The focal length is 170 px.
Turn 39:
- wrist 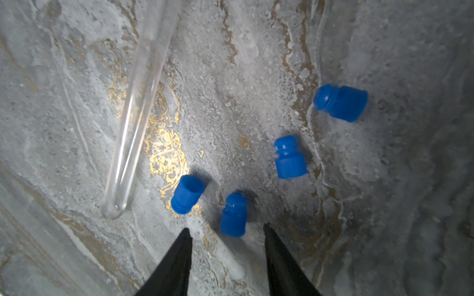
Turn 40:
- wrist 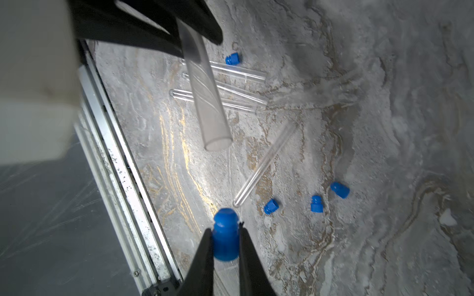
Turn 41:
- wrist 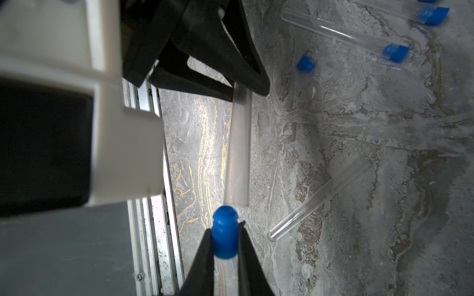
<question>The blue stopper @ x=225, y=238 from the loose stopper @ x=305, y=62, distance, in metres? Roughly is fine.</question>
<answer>0.22</answer>
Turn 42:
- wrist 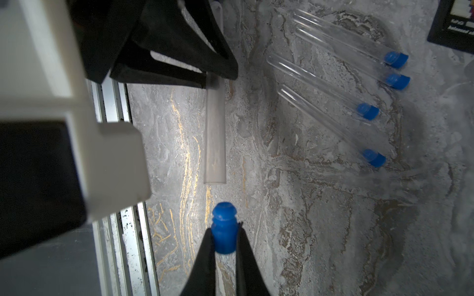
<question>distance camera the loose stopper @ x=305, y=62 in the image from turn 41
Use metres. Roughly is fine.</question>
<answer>0.22</answer>
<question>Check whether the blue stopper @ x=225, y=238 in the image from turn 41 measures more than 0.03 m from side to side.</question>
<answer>no</answer>
